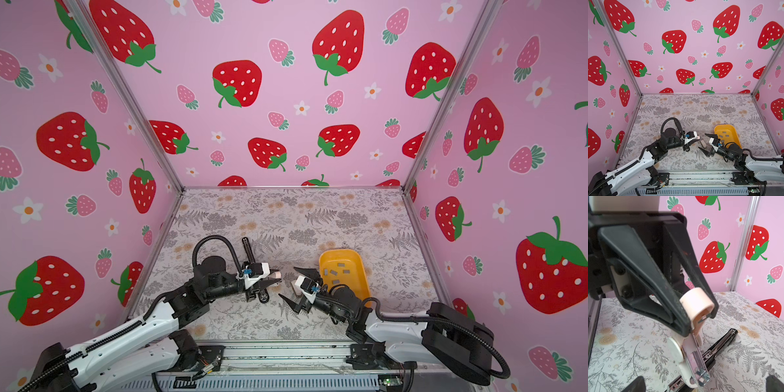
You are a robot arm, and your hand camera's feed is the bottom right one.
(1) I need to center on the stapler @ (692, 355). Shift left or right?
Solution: left
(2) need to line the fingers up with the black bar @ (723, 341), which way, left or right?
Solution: right
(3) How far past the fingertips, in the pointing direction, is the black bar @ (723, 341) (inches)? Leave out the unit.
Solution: 9.4
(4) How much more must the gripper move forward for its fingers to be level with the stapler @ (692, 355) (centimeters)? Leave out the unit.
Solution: 2.0
